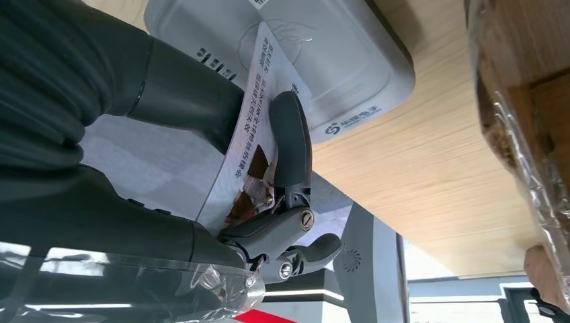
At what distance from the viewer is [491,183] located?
253mm

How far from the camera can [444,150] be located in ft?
0.738

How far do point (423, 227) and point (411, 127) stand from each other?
0.177 meters

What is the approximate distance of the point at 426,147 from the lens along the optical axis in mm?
225

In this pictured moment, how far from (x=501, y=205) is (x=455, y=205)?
0.041m

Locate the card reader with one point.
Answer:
[323, 60]

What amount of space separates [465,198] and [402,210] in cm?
6.0

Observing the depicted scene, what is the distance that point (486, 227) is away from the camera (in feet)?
1.059

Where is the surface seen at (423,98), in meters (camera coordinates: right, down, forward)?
(0.090, -0.043, 0.187)

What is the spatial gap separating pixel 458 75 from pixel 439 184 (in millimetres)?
123

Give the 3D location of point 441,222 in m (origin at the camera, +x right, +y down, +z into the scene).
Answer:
(0.177, 0.064, 0.323)

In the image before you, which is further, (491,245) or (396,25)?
(491,245)

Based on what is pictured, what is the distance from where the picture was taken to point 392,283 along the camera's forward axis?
1.222 metres

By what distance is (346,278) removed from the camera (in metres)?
1.204

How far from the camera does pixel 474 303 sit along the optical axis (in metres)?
3.154

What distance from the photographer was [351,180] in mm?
274

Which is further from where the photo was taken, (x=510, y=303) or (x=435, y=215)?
(x=510, y=303)

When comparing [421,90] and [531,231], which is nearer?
[421,90]

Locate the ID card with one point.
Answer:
(259, 128)
